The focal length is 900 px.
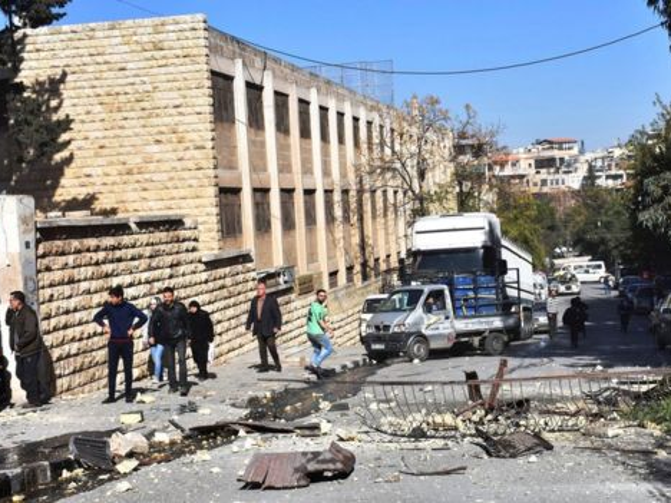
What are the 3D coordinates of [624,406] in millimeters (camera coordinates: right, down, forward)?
(3743, 2006, 11568)

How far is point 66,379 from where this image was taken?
14.5 metres

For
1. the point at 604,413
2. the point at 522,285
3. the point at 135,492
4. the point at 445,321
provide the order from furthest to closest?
the point at 522,285, the point at 445,321, the point at 604,413, the point at 135,492

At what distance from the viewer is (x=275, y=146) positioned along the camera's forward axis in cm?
2852

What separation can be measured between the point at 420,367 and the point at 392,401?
5.33m

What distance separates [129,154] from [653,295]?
31.8 m

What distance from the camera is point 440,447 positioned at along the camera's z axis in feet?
33.2

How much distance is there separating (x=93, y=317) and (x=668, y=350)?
1473 centimetres

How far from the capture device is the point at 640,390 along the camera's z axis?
12.0 metres

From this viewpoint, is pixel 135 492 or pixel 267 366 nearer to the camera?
pixel 135 492

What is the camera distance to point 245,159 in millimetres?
25640

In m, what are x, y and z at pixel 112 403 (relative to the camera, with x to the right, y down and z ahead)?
(-3.38, 2.30, 13.62)

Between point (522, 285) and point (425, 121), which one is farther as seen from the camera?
point (425, 121)

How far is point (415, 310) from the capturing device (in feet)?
70.5

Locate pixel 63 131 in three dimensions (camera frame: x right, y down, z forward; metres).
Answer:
(-6.85, -3.04, 22.69)

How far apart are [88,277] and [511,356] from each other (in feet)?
35.0

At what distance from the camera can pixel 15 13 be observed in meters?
22.6

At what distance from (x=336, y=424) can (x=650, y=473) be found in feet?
14.8

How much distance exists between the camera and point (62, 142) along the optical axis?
76.9 feet

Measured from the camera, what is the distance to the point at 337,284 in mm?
36845

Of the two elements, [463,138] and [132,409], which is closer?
[132,409]

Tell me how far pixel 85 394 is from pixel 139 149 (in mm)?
9878

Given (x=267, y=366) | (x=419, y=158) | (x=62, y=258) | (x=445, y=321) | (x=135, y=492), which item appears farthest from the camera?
(x=419, y=158)
